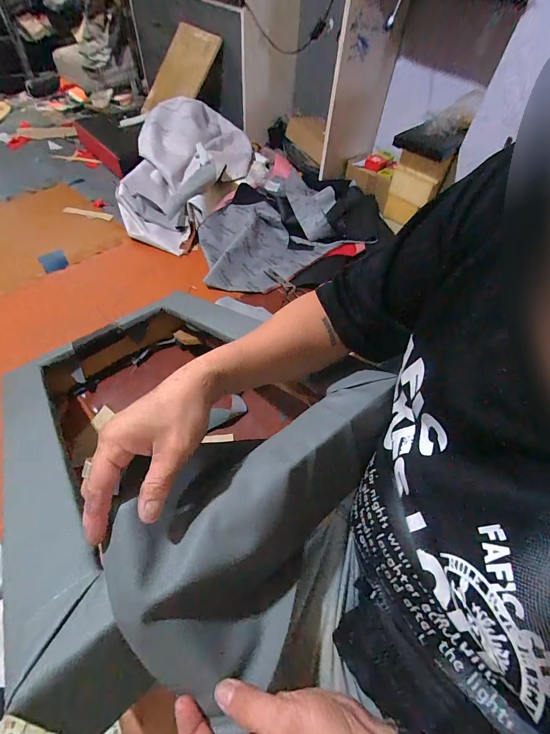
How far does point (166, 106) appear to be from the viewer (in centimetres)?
121.3

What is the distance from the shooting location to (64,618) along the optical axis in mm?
263

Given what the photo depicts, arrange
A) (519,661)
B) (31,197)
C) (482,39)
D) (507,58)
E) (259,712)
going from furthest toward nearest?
(31,197)
(482,39)
(507,58)
(259,712)
(519,661)

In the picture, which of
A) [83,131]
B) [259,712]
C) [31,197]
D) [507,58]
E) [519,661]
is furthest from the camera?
[83,131]

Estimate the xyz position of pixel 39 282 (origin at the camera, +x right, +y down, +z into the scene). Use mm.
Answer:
(-699, -251, 987)

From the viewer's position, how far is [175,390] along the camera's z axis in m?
0.294

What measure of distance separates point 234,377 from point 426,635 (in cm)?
29.2

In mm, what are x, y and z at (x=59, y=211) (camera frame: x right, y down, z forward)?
(-738, -532, 1141)

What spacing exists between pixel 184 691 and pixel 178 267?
1.066m

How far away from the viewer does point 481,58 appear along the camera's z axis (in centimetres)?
93.5

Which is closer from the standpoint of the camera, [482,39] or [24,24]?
[482,39]

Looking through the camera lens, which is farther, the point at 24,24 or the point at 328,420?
the point at 24,24

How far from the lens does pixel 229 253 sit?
1047mm

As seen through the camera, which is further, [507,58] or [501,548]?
[507,58]

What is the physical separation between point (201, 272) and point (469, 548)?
1.074 meters

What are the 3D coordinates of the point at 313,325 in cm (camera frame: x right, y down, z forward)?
(4.3, -4.7, 37.3)

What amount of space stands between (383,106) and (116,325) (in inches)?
52.37

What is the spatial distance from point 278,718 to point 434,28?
1547mm

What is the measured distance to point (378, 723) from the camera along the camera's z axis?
0.253m

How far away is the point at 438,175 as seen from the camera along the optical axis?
39.60 inches

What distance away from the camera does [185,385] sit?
0.298 m

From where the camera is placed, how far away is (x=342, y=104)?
1.162 m

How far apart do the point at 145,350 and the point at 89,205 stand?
2.429ft
